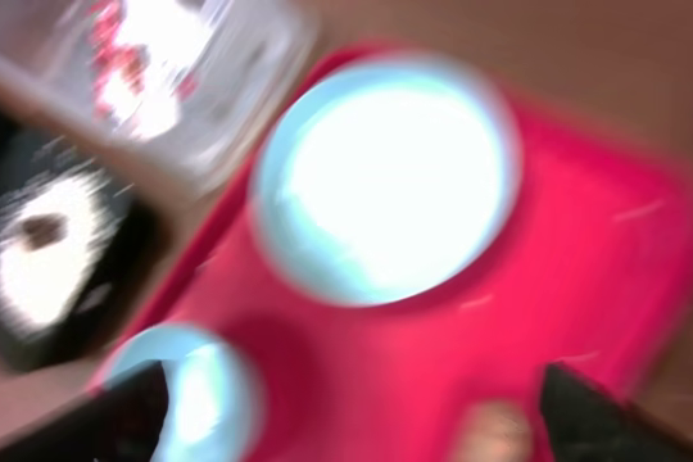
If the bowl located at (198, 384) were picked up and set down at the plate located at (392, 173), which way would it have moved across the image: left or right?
right
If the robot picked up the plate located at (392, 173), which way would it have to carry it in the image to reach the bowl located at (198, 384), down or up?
down
